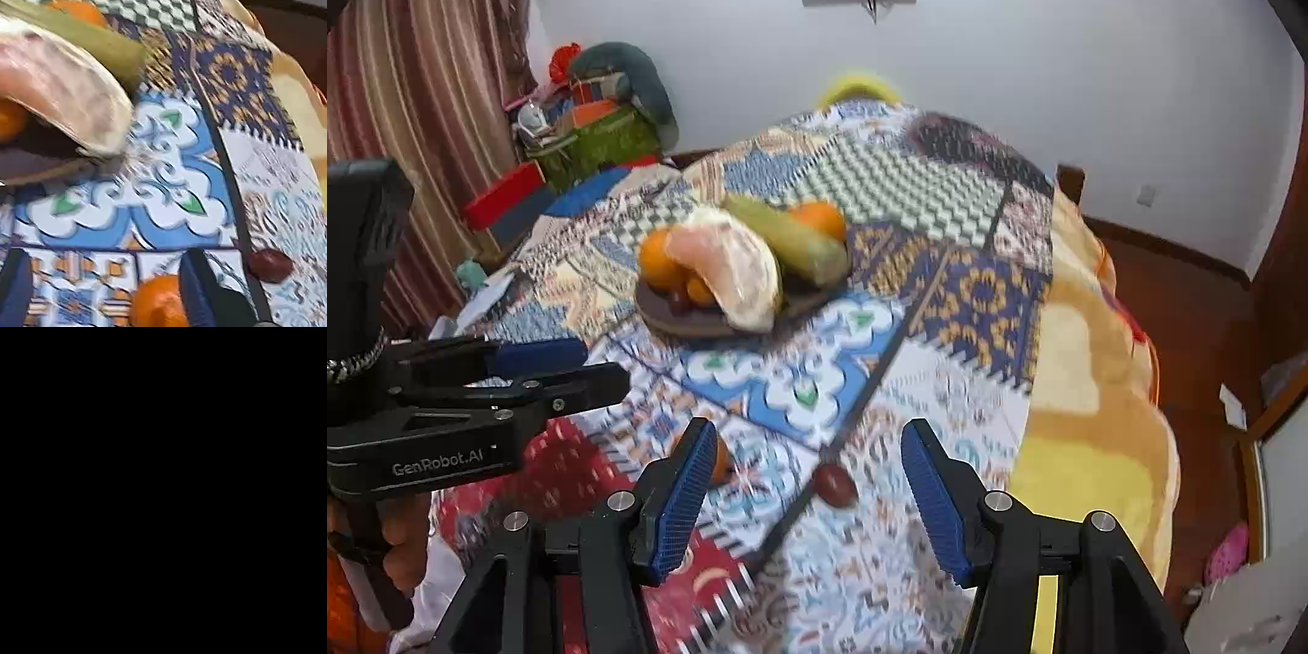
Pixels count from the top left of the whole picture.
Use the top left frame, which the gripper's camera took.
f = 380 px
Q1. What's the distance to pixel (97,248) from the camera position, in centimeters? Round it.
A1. 20 centimeters

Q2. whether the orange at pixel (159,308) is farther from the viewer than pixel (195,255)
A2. Yes

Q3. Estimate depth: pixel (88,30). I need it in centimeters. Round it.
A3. 23 centimeters

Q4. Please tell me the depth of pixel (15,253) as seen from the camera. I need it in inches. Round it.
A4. 4 inches

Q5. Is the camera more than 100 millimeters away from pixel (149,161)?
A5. Yes

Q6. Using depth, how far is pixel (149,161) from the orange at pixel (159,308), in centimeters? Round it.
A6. 11 centimeters

